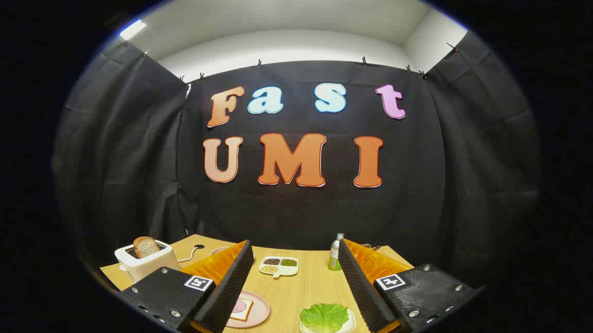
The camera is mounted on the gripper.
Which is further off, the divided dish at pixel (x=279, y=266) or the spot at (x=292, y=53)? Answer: the spot at (x=292, y=53)
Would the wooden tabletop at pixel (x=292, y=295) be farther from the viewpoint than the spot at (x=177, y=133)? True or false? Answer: false
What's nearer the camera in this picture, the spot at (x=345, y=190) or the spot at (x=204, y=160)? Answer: the spot at (x=345, y=190)
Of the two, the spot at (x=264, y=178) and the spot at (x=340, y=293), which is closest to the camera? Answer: the spot at (x=340, y=293)
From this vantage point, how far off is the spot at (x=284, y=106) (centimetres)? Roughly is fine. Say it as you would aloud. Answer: ninety-nine centimetres
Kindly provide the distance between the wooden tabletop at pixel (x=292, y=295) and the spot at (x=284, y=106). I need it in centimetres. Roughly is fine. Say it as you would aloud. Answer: one hundred eight centimetres
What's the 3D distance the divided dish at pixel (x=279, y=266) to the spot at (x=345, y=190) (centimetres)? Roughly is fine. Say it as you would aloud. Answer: fifty-four centimetres
